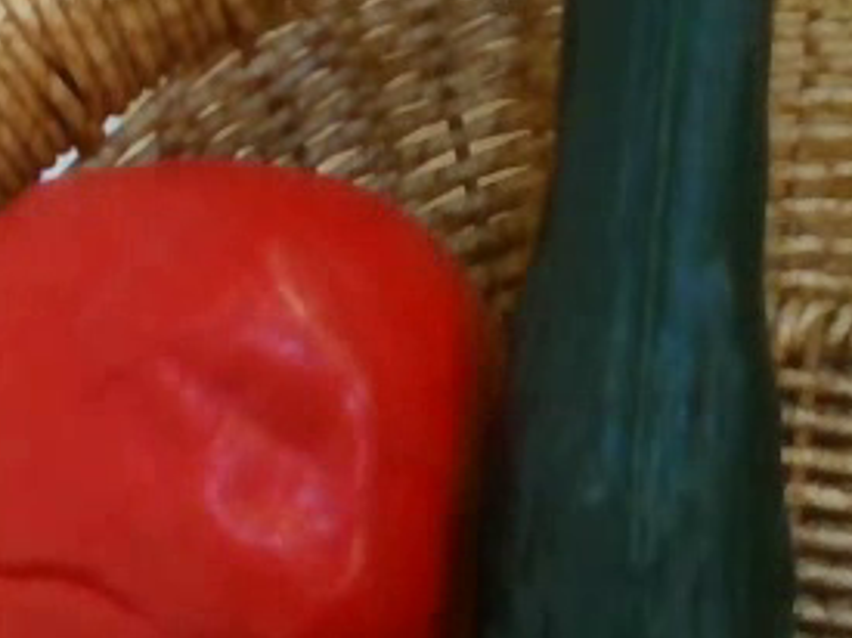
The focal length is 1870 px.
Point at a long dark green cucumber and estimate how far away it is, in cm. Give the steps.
Location: (639, 571)
Edge pixels: (502, 415), (774, 404)
Size in pixels = √((774 - 502)² + (415 - 404)²) = 272 px
Physical size ≈ 2.5 cm
Depth = focal length × physical size / size in pixels = 1870 × 2.5 / 272 = 17.2 cm
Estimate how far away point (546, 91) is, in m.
0.236
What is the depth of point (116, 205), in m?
0.208
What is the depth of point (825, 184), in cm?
24.1
